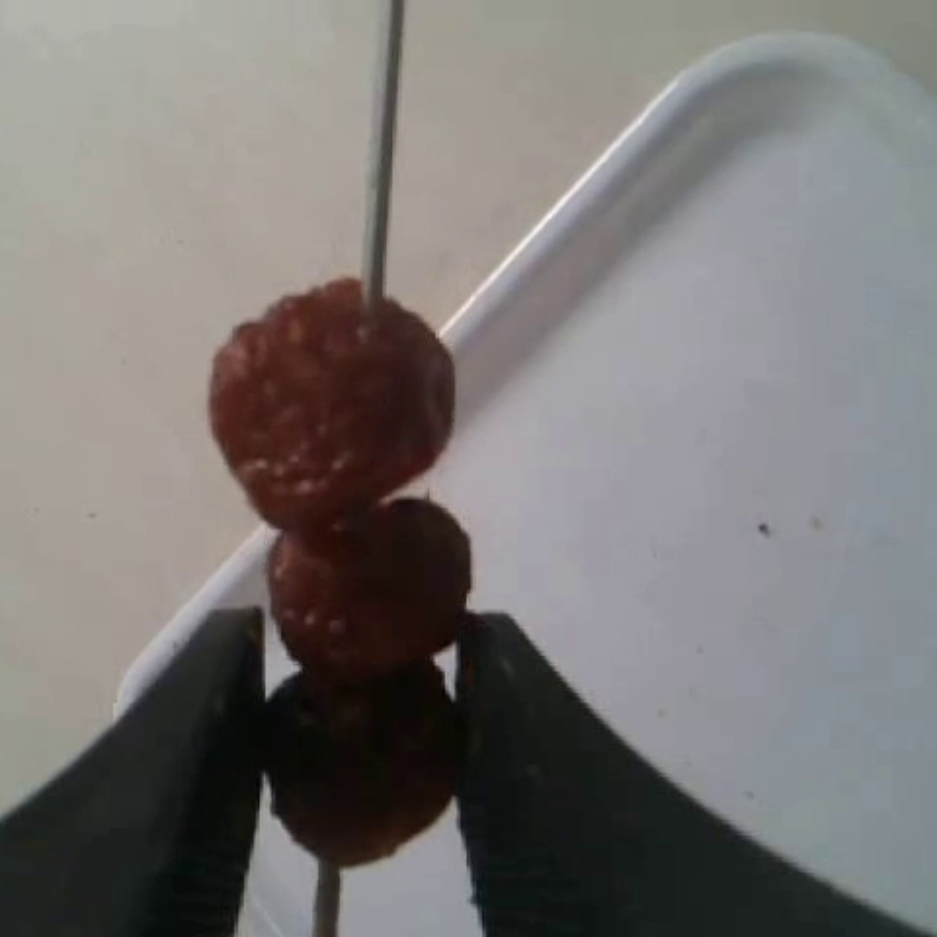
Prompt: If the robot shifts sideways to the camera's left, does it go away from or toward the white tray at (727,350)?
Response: Away from

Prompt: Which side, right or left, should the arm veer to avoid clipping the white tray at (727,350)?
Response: Left

